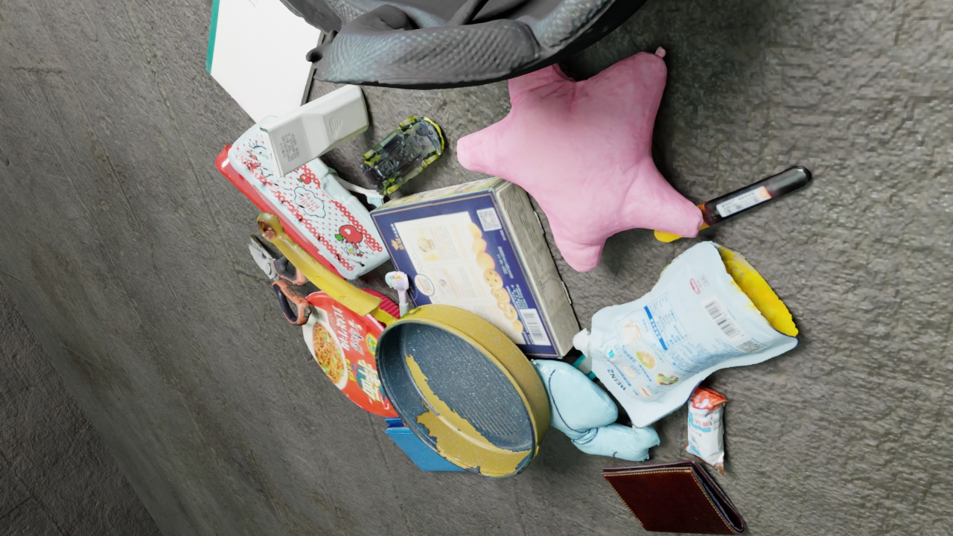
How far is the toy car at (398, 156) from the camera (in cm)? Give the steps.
Opposite edges: (370, 182), (438, 124)
Real size ≈ 8.7 cm
Size in pixels = √((438 - 370)² + (182 - 124)²) = 89 px
Focal length ≈ 680 px
Distance = focal length × real size / size in pixels = 680 × 8.7 / 89 = 66.5 cm
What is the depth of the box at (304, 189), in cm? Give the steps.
Opposite edges: (241, 136), (379, 266)
Real size ≈ 21.3 cm
Size in pixels = √((379 - 241)² + (266 - 136)²) = 190 px
Distance = focal length × real size / size in pixels = 680 × 21.3 / 190 = 76.2 cm
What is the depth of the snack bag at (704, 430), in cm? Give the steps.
Opposite edges: (701, 386), (723, 474)
Real size ≈ 8.2 cm
Size in pixels = √((723 - 701)² + (474 - 386)²) = 91 px
Distance = focal length × real size / size in pixels = 680 × 8.2 / 91 = 61.3 cm
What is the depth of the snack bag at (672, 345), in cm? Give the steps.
Opposite edges: (607, 389), (765, 281)
Real size ≈ 16.2 cm
Size in pixels = √((765 - 607)² + (389 - 281)²) = 191 px
Distance = focal length × real size / size in pixels = 680 × 16.2 / 191 = 57.7 cm
